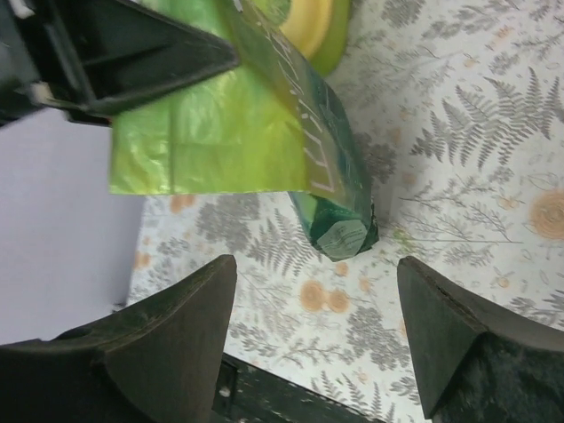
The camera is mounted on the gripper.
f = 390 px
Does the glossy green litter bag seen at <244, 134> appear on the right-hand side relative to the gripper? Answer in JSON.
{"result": false}
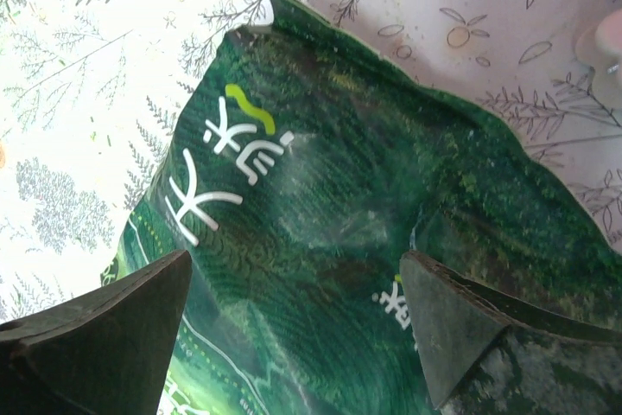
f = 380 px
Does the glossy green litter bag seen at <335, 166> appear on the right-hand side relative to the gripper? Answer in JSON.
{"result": true}
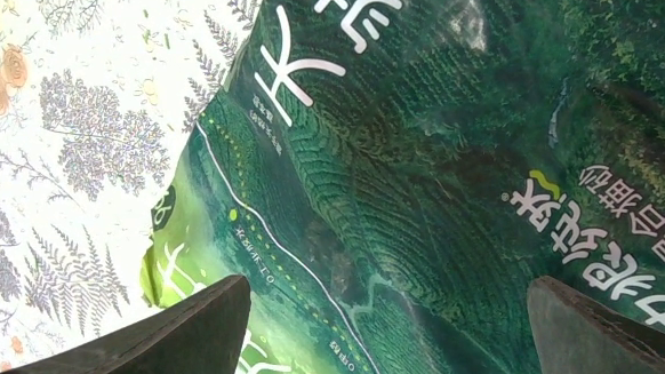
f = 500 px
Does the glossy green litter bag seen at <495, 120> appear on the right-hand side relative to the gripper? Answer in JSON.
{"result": true}
